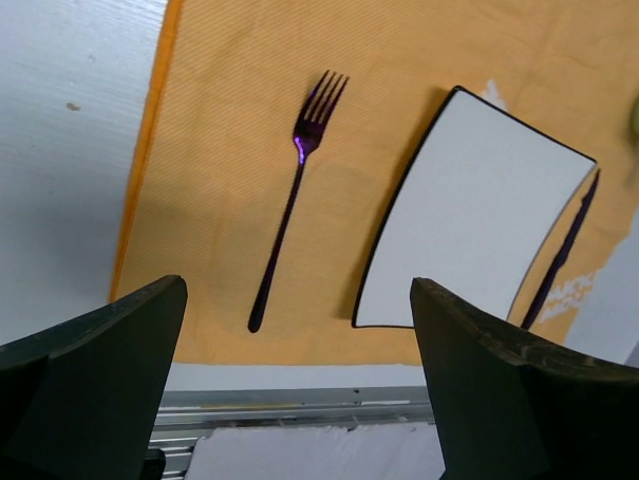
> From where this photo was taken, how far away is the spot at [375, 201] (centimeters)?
34.8 centimeters.
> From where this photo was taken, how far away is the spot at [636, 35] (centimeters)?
40.1 centimeters.
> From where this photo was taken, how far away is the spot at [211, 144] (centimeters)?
27.4 centimeters.
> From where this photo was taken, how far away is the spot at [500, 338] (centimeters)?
9.1 centimeters.
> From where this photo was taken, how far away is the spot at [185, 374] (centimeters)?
34.1 centimeters.
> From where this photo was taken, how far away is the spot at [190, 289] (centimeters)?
31.0 centimeters.
